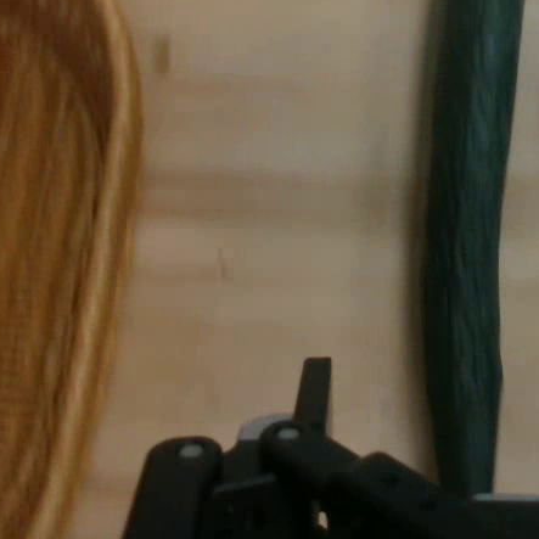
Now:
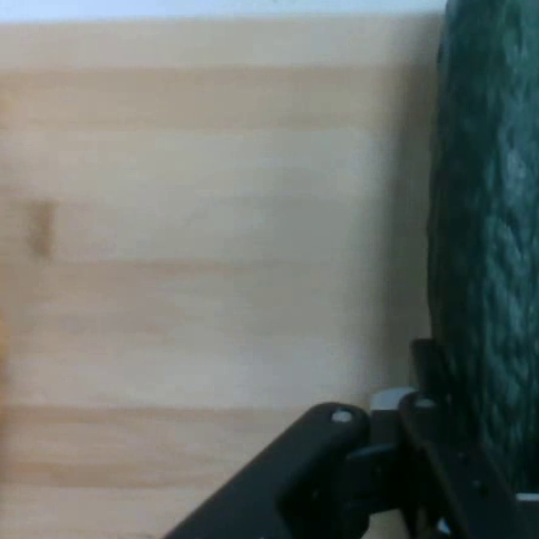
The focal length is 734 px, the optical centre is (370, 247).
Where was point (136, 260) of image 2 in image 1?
[224, 78]
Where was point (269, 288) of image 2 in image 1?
[313, 97]
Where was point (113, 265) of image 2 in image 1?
[209, 81]
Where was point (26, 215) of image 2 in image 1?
[148, 47]
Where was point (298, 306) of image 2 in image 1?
[332, 108]
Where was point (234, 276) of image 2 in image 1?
[289, 88]
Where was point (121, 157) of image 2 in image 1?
[211, 7]
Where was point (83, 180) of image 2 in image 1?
[186, 23]
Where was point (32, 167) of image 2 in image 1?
[151, 14]
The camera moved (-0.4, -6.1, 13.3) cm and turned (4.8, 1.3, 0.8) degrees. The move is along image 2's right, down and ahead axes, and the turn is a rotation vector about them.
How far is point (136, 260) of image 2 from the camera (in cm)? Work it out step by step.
Same point in image 1: (224, 78)
Lens distortion: small
Without the rotation = (224, 78) rotated by (-4.8, -1.3, -0.8) degrees = (207, 143)
Shift in y = 143 - 260 = -117 px
Pixels from centre = 143 - 247 = -104 px
Depth = (focal length * move down - pixels from centre * move ahead) / shift = (734 * (-6.1) - (-104) * 13.3) / (-117) = (-4477.4 - (-1383.2)) / (-117) = -3094.2 / (-117) = 26.4 cm
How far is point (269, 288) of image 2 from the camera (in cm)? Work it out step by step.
Same point in image 1: (313, 97)
Lens distortion: small
Without the rotation = (313, 97) rotated by (-4.8, -1.3, -0.8) degrees = (295, 161)
Shift in y = 161 - 288 = -127 px
Pixels from centre = 161 - 247 = -86 px
Depth = (focal length * move down - pixels from centre * move ahead) / shift = (734 * (-6.1) - (-86) * 13.3) / (-127) = (-4477.4 - (-1143.8)) / (-127) = -3333.6 / (-127) = 26.2 cm
